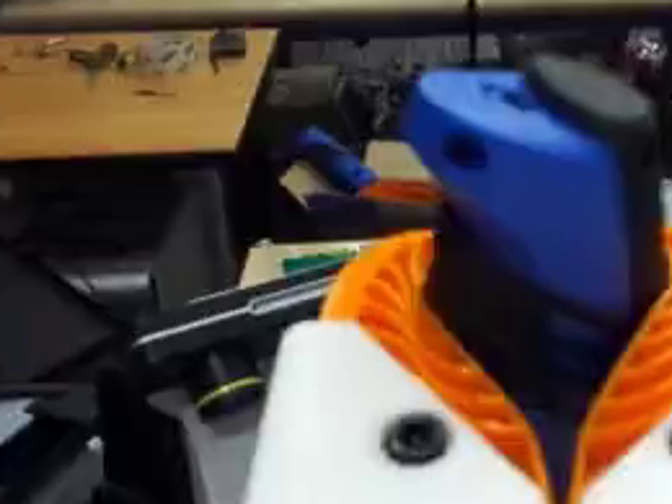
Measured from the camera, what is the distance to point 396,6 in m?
2.186

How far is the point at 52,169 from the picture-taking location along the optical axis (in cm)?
151.5

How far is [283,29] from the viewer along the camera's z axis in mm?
2229

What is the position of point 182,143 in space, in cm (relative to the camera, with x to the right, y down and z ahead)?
(-22.7, -16.7, 150.8)

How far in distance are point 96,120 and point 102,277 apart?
256 mm

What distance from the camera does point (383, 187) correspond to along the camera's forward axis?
1.260 metres

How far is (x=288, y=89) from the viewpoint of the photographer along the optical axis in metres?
2.879

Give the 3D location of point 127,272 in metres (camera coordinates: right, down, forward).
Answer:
(-0.321, 0.030, 1.616)

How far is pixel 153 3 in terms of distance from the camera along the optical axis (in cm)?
230.6

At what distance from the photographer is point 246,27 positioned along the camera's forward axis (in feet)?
7.351

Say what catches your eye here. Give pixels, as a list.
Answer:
- blue screwdriver (531, 210)

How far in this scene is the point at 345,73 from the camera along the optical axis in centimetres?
305.1
